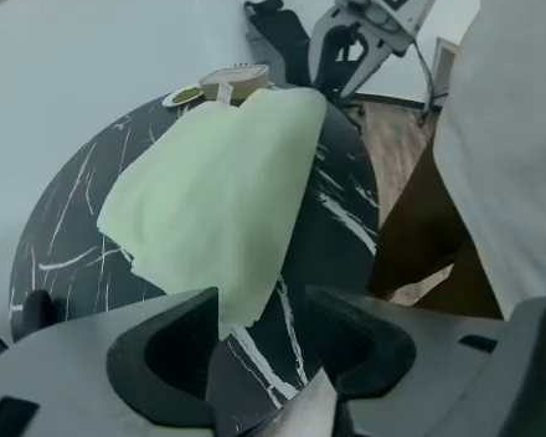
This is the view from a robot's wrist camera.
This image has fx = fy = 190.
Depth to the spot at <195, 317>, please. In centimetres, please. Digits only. 7.1
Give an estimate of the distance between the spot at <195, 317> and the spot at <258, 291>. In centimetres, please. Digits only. 8.8
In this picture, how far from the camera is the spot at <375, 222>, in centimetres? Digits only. 18.0
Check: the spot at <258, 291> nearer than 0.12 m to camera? No
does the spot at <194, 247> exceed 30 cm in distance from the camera No
